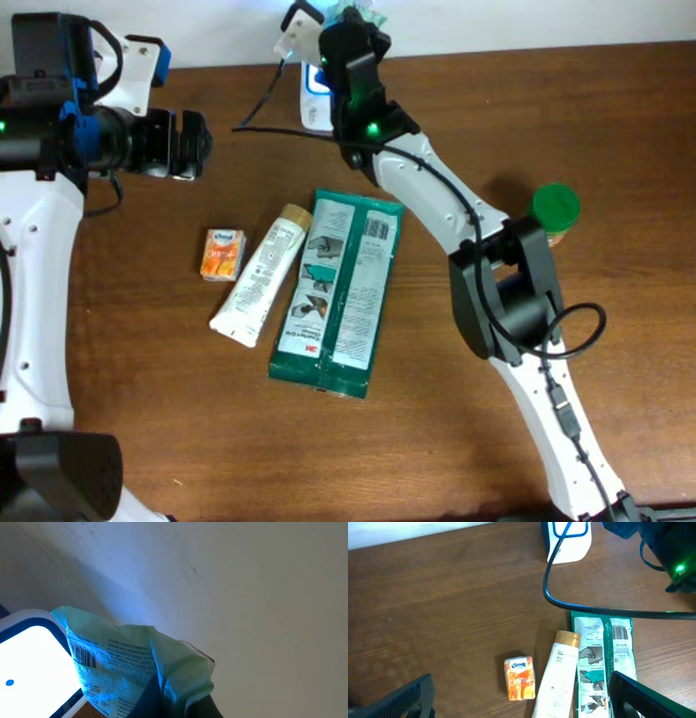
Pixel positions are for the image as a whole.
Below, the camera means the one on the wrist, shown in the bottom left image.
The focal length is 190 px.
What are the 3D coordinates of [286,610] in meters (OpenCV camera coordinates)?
(0.093, -0.008, 0.153)

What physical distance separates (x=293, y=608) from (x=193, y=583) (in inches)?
3.30

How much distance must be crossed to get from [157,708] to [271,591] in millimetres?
130

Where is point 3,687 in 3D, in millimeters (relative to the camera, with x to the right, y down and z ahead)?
(-113, 45, 123)

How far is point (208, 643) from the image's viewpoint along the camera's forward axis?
183 mm

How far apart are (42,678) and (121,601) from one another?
0.09m

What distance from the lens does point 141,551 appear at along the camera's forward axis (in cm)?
14.7

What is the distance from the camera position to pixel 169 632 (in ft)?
0.60

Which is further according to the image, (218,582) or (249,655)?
(249,655)

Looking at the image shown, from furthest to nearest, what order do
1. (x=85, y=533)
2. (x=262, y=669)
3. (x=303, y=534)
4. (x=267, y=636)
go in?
1. (x=262, y=669)
2. (x=267, y=636)
3. (x=85, y=533)
4. (x=303, y=534)

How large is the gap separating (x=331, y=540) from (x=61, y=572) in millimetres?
213

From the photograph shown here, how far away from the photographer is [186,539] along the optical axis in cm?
13.7

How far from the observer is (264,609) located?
15.5 cm

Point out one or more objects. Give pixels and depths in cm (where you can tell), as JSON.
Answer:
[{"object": "glowing scanner", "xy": [20, 664], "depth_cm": 13.1}, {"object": "barcode", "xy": [83, 655]}, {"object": "crumpled pale-green packet", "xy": [129, 669]}]

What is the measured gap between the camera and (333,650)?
0.541ft

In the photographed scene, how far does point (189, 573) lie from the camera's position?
0.491ft

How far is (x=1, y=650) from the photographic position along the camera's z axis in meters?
0.12
